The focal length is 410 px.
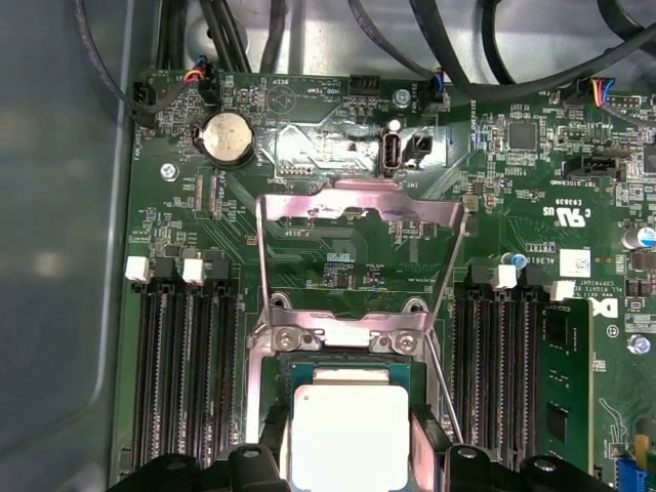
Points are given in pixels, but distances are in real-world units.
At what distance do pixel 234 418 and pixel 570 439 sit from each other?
12.2 cm

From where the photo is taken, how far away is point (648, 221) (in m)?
0.170

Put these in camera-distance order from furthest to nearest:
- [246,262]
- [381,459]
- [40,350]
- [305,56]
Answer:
[305,56]
[246,262]
[381,459]
[40,350]

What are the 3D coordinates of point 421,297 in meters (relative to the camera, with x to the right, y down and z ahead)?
(0.039, 0.019, 0.166)

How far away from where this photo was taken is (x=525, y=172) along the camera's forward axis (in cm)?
17.0

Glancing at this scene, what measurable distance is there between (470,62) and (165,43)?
141 mm

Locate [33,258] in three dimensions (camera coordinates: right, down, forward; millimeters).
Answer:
(-85, 2, 116)

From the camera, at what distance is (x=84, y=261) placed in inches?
5.59

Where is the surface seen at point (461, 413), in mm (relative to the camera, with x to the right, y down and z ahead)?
(54, 64, 161)

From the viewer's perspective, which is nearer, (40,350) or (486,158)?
(40,350)

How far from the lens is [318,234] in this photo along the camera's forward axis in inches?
6.55

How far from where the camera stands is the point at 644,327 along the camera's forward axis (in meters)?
0.167

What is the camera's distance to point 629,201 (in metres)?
0.170

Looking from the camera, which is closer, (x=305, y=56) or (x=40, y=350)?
(x=40, y=350)

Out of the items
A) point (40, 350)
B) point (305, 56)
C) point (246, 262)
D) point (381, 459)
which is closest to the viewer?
point (40, 350)

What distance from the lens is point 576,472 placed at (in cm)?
9.7

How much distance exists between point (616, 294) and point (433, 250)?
0.079 m

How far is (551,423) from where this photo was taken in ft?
0.488

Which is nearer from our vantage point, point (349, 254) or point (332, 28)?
point (349, 254)

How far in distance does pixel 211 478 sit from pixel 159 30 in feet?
0.611

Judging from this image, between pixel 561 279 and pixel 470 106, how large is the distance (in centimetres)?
8.2

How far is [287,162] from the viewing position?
6.62 inches

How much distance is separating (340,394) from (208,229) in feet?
0.272
